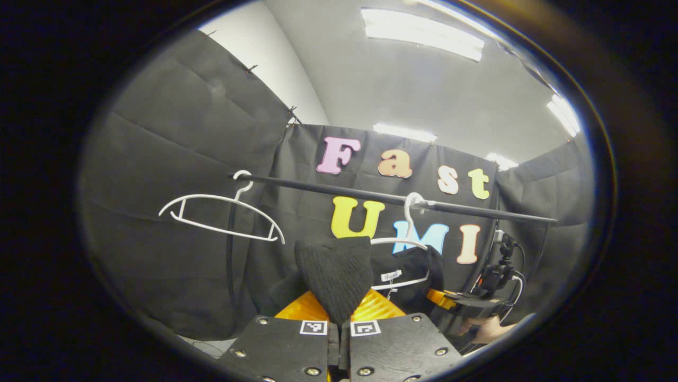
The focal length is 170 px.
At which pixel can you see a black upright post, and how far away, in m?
(229, 254), 0.394 m

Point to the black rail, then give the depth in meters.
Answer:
[371, 197], 0.304 meters

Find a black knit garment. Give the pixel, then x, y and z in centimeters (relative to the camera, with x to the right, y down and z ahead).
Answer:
(333, 273), at (-0.3, 5.7, 9.8)

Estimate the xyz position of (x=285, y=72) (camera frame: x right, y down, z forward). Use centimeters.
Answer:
(-67.3, -174.0, 151.2)

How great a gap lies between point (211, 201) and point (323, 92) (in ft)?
9.308

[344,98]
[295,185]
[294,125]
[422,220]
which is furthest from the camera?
[344,98]

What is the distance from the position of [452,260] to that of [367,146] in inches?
41.25

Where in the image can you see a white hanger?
[408, 241]

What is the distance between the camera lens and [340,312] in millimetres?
73

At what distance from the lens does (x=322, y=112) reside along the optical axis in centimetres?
293.9

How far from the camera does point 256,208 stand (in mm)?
1052

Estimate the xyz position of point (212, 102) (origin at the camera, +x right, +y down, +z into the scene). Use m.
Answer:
(-0.691, -0.569, 0.589)

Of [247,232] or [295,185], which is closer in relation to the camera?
[295,185]

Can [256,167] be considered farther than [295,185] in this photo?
Yes

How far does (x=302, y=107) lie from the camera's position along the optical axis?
2.134m

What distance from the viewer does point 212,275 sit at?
66.0 cm

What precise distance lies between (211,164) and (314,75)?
2528 millimetres

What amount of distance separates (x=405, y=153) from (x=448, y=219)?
59.5 centimetres

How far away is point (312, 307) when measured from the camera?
8.4cm

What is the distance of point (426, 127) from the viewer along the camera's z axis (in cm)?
263.4

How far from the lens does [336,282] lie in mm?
92
